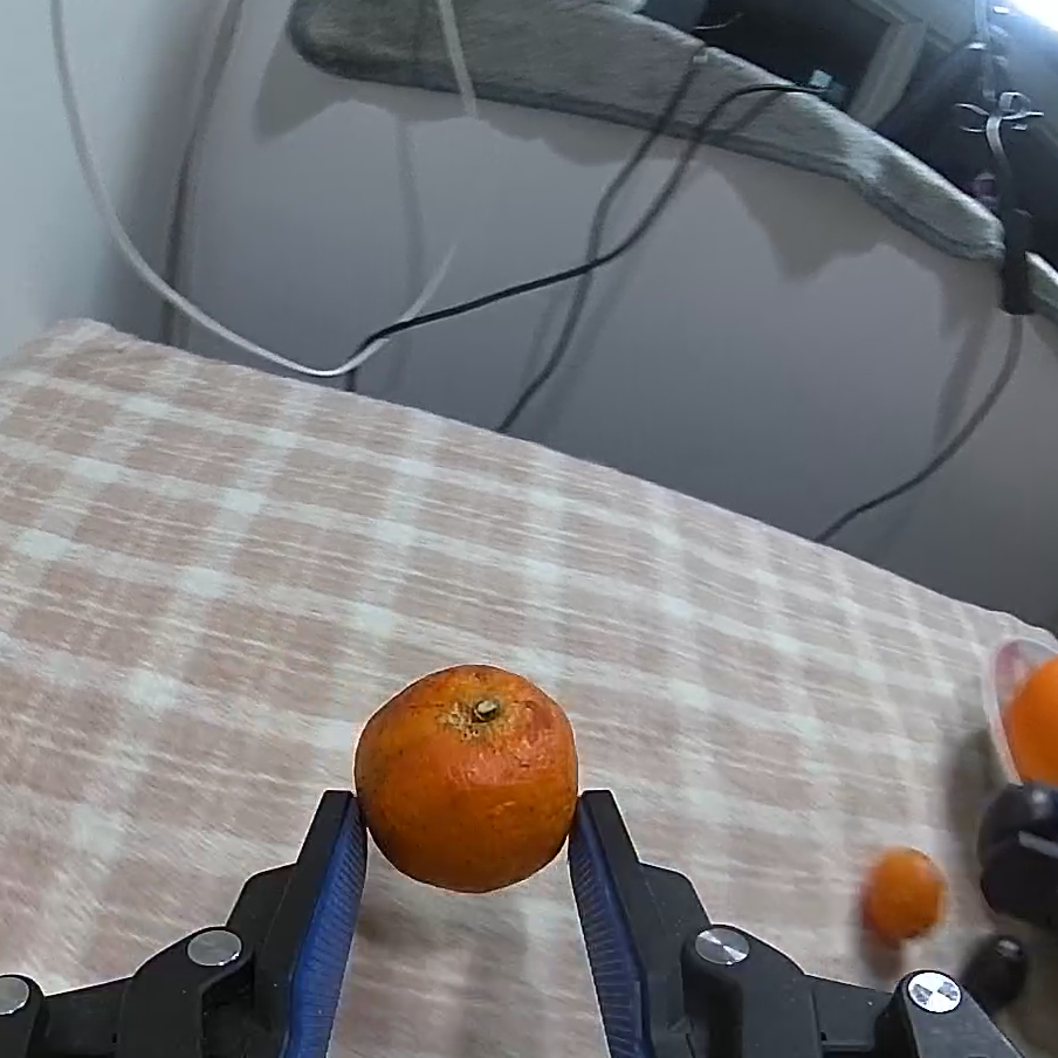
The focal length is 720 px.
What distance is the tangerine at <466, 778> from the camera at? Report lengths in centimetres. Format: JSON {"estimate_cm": 10.8}
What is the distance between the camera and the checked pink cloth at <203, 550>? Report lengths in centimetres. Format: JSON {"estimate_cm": 19.7}
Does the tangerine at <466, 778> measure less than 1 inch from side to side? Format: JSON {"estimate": false}
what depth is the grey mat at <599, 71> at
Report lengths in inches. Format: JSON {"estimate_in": 11.4}
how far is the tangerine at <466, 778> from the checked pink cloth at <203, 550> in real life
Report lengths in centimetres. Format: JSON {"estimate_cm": 12.5}
